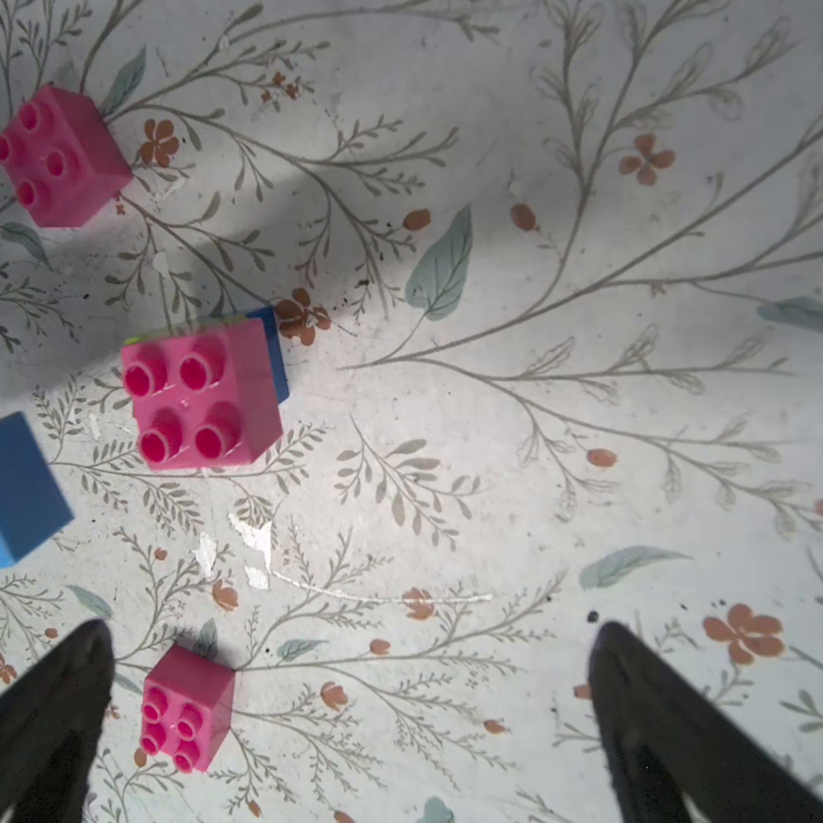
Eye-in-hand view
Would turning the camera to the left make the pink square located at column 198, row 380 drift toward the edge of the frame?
no

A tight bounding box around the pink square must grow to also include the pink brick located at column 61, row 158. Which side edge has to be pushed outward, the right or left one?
left

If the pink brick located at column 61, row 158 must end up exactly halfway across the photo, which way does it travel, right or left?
right

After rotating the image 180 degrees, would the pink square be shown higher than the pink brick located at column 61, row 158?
yes

